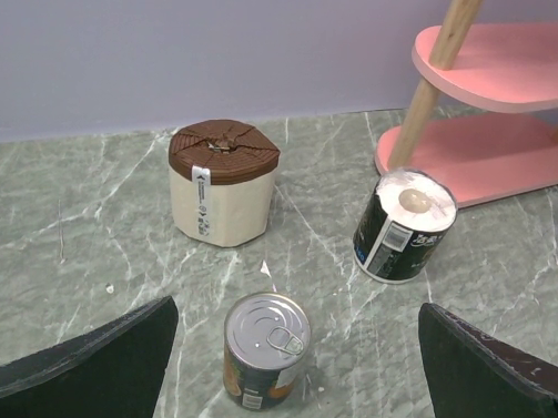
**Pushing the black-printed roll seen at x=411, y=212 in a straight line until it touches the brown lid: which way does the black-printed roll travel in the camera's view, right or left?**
left

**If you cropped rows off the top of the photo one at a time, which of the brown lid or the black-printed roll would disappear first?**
the brown lid

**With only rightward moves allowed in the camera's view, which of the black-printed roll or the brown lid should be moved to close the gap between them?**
the brown lid

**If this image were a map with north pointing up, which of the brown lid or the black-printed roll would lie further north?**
the brown lid

